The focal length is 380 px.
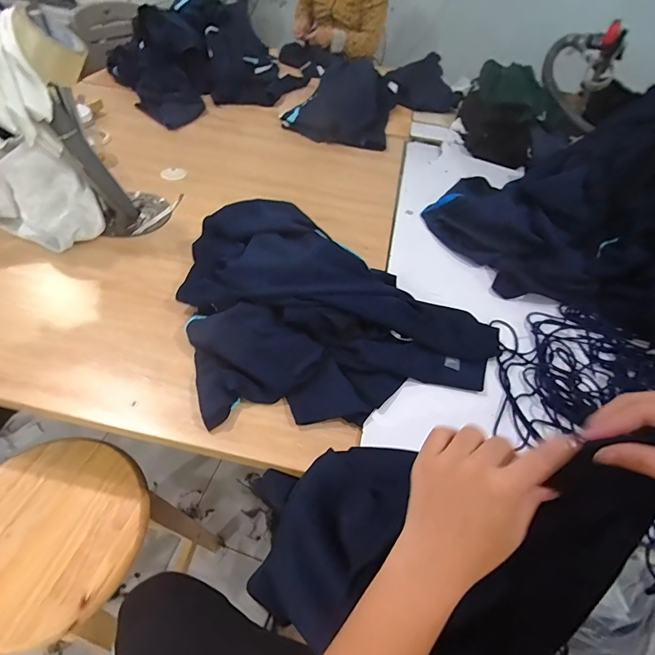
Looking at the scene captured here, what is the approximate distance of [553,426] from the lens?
60.3 centimetres

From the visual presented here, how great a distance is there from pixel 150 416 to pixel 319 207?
68.0cm

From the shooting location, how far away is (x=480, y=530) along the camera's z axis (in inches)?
10.48

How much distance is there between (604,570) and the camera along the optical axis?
0.30 meters

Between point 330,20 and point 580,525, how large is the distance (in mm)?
2199

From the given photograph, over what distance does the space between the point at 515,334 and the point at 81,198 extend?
3.024 feet

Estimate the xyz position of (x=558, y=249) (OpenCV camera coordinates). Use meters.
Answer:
(0.478, -0.162, 0.795)

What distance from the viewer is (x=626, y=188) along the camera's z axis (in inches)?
30.21

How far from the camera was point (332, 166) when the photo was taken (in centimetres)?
114.2

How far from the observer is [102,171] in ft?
2.55

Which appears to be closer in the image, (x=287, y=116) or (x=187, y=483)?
(x=187, y=483)

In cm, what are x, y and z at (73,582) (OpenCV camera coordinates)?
(-36.3, 36.4, 53.9)

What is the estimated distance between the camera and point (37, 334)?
2.067 ft

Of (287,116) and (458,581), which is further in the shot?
(287,116)

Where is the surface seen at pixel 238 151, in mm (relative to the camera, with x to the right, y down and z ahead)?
(-276, -542, 1167)

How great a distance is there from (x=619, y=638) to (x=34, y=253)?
1.44 metres

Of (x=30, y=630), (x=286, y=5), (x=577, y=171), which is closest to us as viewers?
(x=30, y=630)

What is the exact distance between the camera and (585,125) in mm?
1349

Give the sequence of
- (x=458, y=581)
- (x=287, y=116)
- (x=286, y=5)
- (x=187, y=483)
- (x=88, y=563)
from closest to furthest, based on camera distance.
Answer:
1. (x=458, y=581)
2. (x=88, y=563)
3. (x=187, y=483)
4. (x=287, y=116)
5. (x=286, y=5)

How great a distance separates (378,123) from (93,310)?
107.0cm

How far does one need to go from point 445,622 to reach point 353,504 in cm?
17.1

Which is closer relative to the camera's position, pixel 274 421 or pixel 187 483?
pixel 274 421

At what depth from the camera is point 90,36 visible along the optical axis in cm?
156.3
